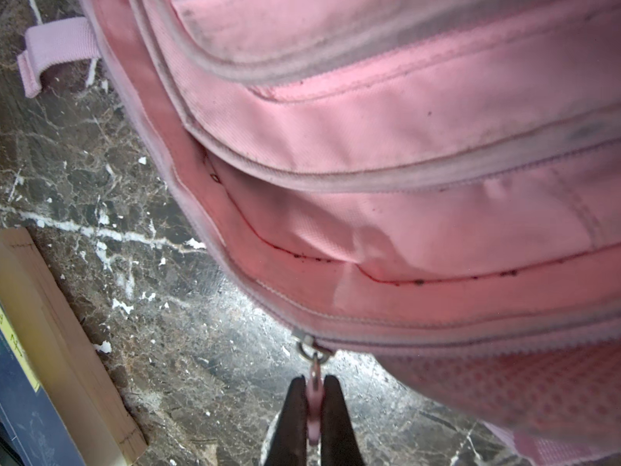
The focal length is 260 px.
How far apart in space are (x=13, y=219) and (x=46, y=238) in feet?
0.132

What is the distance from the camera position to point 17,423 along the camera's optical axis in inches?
8.52

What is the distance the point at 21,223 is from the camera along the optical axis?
20.8 cm

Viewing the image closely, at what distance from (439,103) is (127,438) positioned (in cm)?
26.1

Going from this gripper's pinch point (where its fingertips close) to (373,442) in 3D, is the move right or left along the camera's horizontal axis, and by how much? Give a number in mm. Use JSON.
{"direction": "right", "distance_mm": 34}

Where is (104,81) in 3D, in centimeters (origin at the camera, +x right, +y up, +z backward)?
(-13.0, 9.0, -16.9)

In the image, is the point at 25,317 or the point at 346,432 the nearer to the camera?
the point at 346,432

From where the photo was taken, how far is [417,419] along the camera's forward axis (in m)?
0.127

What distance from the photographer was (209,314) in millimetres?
160

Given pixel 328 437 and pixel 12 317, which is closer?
pixel 328 437

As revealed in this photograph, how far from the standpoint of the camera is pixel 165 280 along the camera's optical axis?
16.8cm

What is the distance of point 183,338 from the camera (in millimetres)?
168

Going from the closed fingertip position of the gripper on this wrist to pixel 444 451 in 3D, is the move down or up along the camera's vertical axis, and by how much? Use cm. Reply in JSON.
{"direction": "down", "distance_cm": 4.6}

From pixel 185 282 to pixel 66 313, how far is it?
113 millimetres

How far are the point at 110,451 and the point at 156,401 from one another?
3.9cm

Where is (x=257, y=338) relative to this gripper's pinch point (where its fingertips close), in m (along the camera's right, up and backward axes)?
(-0.030, -0.004, -0.058)

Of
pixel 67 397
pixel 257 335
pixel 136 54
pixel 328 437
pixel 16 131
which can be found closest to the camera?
pixel 328 437

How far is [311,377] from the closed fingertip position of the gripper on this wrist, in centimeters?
1.3

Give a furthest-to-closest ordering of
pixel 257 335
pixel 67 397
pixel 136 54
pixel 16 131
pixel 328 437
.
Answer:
pixel 16 131, pixel 67 397, pixel 257 335, pixel 136 54, pixel 328 437

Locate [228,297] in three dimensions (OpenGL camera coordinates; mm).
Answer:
(-49, -36, -154)

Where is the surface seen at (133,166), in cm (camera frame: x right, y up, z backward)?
(-11.3, 3.9, -16.8)

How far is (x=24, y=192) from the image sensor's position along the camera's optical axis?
0.666ft

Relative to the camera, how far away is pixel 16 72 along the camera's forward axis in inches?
7.59

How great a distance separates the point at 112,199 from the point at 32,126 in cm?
8.9

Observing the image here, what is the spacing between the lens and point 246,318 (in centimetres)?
15.2

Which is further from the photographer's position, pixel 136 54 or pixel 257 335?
pixel 257 335

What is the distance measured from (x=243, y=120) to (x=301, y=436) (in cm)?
10.0
